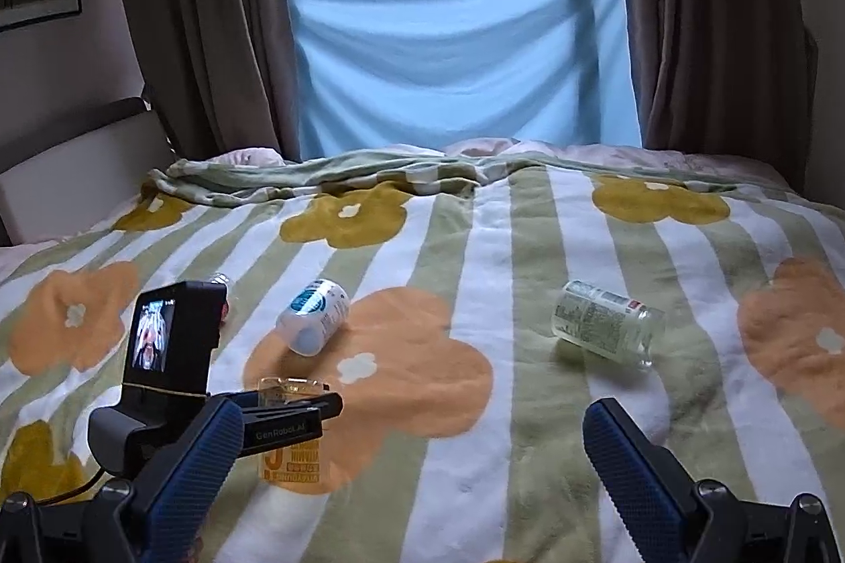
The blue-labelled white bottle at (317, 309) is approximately 5.9 cm in width.
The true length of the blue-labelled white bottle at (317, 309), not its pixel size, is 9.2 cm.
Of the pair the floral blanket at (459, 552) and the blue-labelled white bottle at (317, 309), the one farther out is the blue-labelled white bottle.
